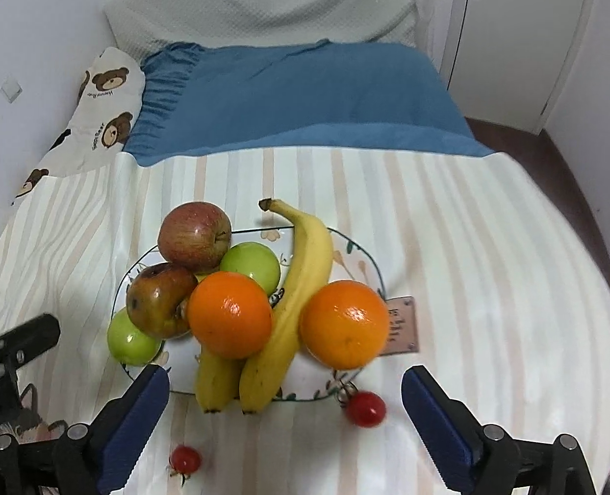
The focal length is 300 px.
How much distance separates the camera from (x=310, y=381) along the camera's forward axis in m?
0.22

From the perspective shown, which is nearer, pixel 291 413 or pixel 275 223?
pixel 291 413

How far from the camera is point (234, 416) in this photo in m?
0.21

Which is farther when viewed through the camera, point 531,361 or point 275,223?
point 275,223

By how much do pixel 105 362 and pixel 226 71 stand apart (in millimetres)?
1168

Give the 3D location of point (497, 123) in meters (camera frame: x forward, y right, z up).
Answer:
(1.561, 1.256, 0.845)

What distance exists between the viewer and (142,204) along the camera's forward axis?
0.32 m

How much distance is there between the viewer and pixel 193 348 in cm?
25.6

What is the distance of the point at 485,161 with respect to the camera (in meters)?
0.32

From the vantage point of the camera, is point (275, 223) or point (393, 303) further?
point (275, 223)

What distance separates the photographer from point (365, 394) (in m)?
0.20

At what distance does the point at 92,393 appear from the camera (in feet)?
0.69

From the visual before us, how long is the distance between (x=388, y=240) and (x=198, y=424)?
23.8cm

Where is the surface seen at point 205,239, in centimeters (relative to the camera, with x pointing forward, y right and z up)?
(23.4, -7.9, 0.8)

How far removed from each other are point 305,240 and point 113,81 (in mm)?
1203

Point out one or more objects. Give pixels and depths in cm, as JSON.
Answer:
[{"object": "plate", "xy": [365, 265], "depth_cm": 25.4}, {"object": "small label", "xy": [402, 324], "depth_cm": 22.9}]

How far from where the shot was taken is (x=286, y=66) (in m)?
1.04

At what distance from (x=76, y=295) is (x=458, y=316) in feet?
1.24
